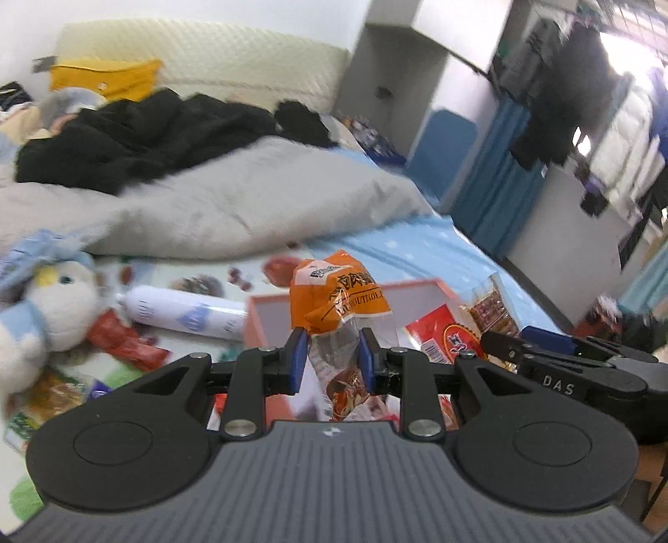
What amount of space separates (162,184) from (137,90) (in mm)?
1111

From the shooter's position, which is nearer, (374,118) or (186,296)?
(186,296)

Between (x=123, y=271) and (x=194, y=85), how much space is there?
1.447 meters

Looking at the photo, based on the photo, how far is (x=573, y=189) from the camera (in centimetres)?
168.3

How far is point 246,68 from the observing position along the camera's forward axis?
59.47 inches

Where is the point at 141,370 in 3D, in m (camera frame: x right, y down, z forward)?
(-0.261, 0.148, 0.348)

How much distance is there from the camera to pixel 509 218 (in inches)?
83.01

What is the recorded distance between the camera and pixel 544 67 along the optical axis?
1.041 m

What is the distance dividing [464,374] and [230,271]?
0.535 m

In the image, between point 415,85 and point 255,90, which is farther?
point 415,85

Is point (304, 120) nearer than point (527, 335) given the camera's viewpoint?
No

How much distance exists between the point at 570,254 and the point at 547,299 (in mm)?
398

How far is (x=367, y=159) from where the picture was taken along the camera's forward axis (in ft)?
4.902

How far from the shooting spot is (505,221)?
2142 mm

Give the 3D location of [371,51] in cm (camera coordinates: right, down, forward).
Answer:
(25.1, -141.6, 175.0)

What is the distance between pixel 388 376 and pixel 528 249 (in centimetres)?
249.7

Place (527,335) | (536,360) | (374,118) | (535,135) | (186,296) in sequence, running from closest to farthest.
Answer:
(536,360), (527,335), (186,296), (535,135), (374,118)

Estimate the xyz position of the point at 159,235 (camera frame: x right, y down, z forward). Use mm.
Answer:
(-312, -46, 495)

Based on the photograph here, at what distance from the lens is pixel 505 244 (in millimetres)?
2197

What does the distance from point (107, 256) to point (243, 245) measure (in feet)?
0.916

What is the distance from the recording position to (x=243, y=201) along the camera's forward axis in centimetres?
63.1

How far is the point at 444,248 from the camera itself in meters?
0.902

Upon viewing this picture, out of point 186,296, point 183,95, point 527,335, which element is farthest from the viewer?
point 183,95
